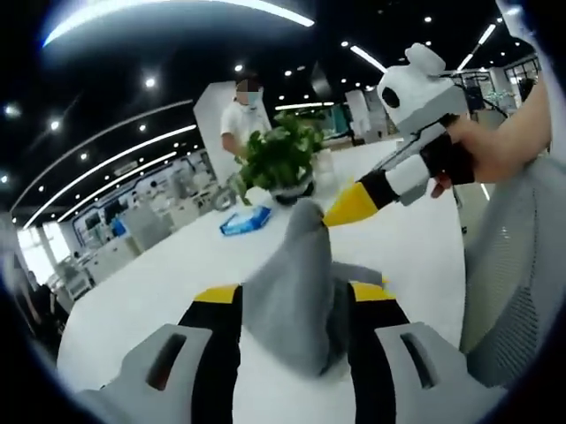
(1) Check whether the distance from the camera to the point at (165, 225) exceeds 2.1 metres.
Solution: no
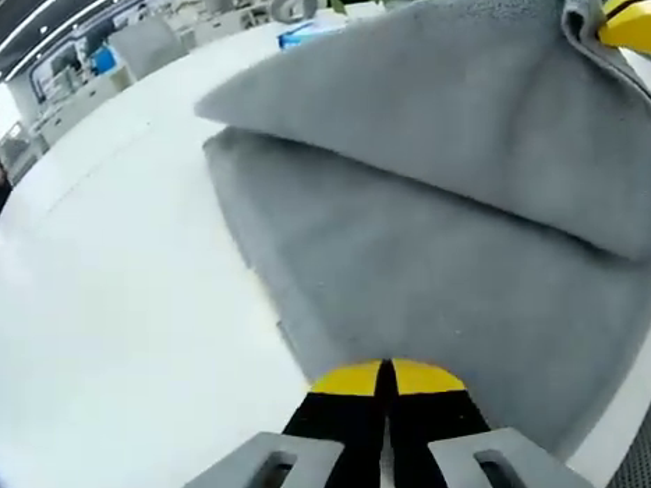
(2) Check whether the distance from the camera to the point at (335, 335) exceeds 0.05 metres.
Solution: yes
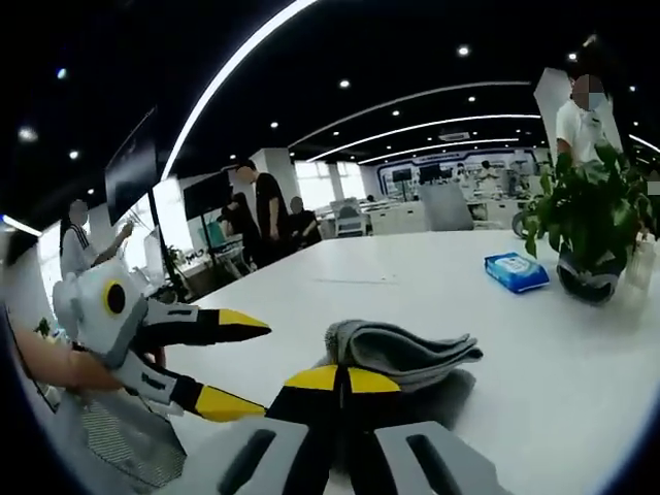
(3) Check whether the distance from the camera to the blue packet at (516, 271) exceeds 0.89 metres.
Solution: no
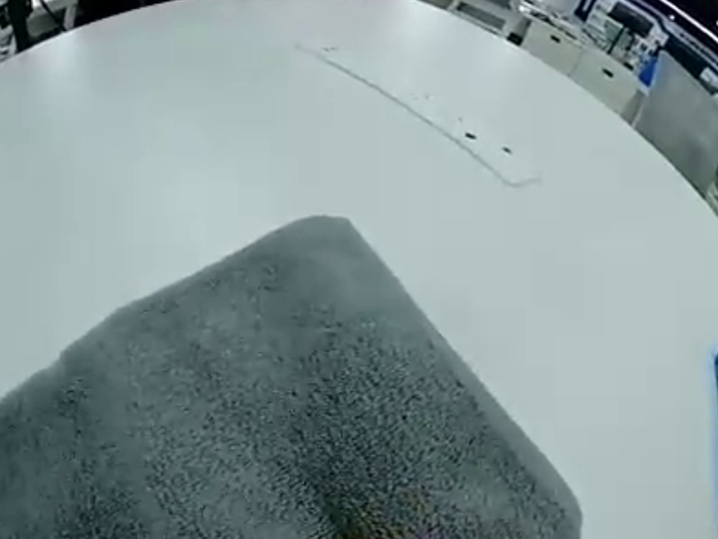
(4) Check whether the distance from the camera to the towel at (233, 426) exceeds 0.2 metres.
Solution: no
